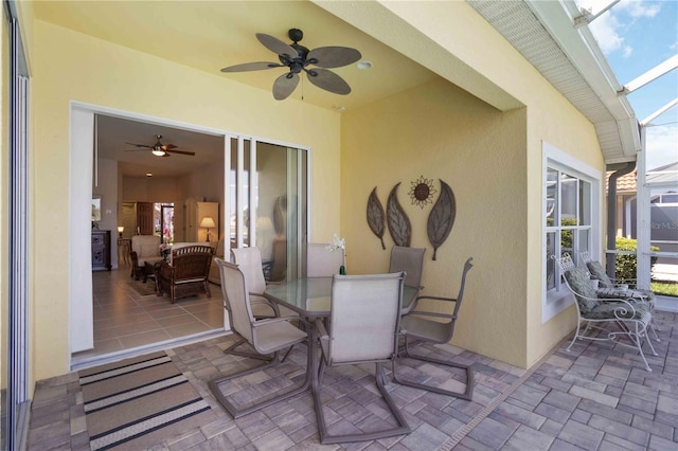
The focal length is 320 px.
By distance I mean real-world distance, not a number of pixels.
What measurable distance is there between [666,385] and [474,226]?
191 cm

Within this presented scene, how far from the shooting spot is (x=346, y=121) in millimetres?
4684

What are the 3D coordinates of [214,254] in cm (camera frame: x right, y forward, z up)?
(-219, 570, -51)

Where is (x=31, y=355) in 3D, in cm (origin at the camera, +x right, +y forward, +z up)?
(-223, 234, -94)

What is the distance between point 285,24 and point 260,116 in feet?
4.76

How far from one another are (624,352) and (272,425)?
3.47 metres

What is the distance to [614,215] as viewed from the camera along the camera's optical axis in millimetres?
5301

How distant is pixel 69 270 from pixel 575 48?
462 cm

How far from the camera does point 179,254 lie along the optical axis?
4945 mm

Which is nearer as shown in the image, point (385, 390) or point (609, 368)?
point (385, 390)

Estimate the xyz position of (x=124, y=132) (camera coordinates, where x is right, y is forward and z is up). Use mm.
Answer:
(-3780, 5703, 1633)

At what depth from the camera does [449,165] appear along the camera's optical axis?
3.46 metres

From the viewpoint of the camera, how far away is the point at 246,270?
3.26 meters

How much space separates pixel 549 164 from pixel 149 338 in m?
4.66

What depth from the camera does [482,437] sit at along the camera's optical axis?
1.96 m

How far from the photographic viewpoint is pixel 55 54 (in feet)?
8.64

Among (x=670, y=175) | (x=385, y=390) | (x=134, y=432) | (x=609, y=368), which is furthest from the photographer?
(x=670, y=175)

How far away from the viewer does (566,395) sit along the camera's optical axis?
2.43 m

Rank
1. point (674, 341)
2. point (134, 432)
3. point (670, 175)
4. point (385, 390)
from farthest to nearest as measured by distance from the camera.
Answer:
point (670, 175) > point (674, 341) > point (385, 390) > point (134, 432)

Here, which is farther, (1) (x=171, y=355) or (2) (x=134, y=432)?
(1) (x=171, y=355)

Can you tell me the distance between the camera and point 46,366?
262 cm

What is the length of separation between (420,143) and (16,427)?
392 centimetres
